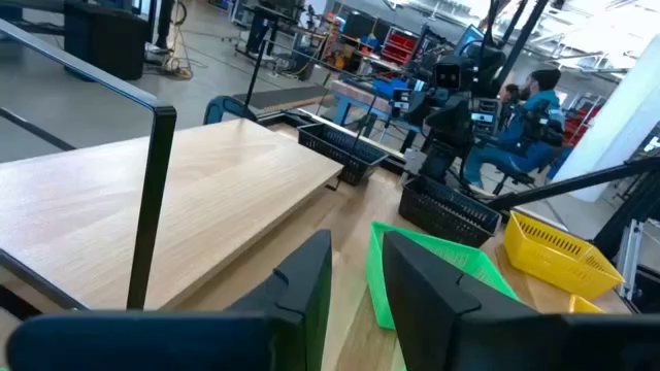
**Can you tell if the table at (175, 196) is closer to the camera than the spot at (451, 25)?**
yes

**Identify the one closer to the camera: the spot at (351, 248) or the spot at (285, 71).**
The spot at (351, 248) is nearer the lens.

**If I drew a straight line from the spot at (451, 25) to the table at (175, 196), how long would it be? Use m.**
About 3.634 m, straight-line.

**Camera distance of the spot at (644, 63)? Use m.**
The depth is 2.793 m.

**Not the pixel distance, the real one: how far is the spot at (169, 196) from the spot at (449, 158)? Use m.**
About 0.565 m.

